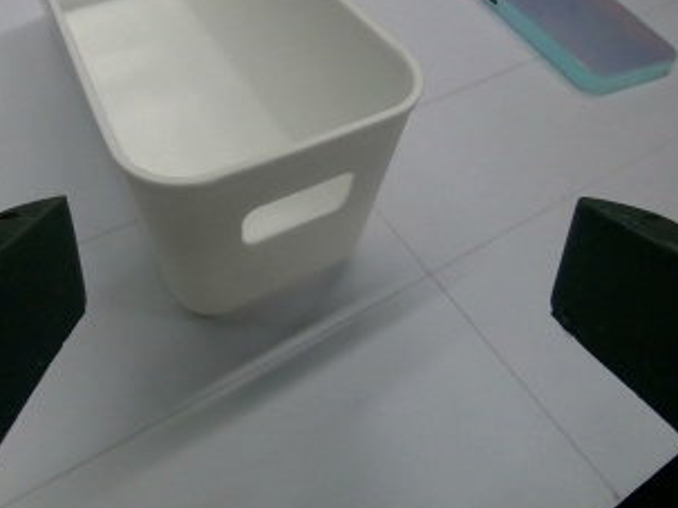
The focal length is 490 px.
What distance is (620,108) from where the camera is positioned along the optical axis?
309 mm

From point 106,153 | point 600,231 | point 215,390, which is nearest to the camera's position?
point 600,231

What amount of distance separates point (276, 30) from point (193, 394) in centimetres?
16.8

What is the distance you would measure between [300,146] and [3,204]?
174mm

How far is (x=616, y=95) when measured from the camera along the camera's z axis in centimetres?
31.6

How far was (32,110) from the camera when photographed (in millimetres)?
253

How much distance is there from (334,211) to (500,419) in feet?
0.340

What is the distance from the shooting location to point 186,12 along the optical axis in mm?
312

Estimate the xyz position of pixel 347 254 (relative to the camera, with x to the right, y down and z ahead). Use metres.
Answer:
(0.003, 0.000, 0.215)

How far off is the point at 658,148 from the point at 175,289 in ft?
0.904

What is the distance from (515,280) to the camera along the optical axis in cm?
23.1

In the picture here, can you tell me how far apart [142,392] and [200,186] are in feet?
0.327

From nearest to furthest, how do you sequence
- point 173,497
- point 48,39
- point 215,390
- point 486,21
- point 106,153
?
1. point 173,497
2. point 215,390
3. point 106,153
4. point 48,39
5. point 486,21

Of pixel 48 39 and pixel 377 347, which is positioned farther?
pixel 48 39

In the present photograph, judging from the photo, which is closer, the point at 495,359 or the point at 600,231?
the point at 600,231

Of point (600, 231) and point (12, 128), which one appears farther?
point (12, 128)

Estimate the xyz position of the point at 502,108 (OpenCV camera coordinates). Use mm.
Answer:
(95, -85, 297)

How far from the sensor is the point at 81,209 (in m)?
0.222

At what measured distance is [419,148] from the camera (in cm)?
27.0

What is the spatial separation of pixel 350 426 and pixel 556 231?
0.469 feet

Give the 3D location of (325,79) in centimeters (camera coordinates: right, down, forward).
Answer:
(-0.6, -7.3, 20.3)

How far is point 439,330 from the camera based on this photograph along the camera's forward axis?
0.212m

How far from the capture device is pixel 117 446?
0.168 m
